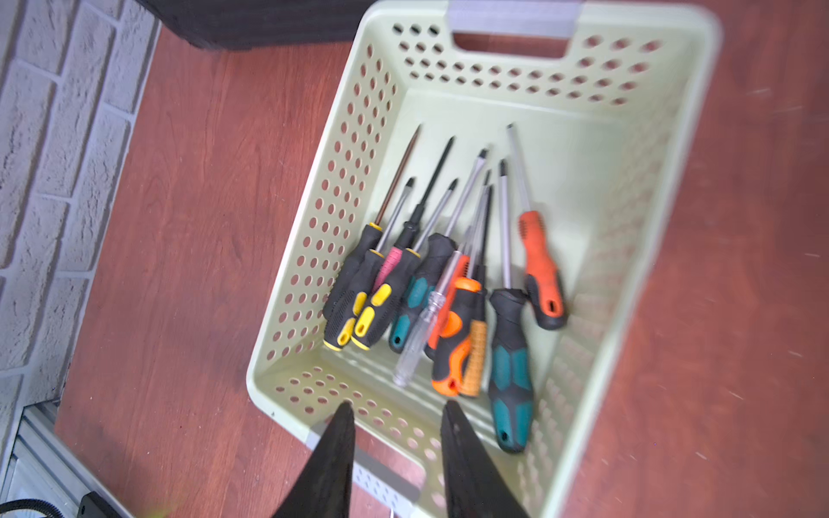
Estimate the straight-line distance from the gripper tips to the small screwdriver located at (349, 304). Use cm.

15.6 centimeters

Estimate the straight-line distance from the gripper tips to the bigger screwdriver located at (441, 245). Use cm.

16.2 centimeters

